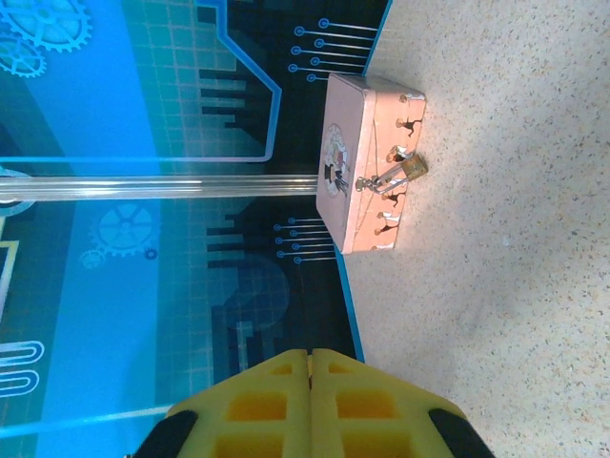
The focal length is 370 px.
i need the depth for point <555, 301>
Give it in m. 0.306 meters.
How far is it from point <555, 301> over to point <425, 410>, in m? 0.307 meters.
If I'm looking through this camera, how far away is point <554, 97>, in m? 0.300 meters.
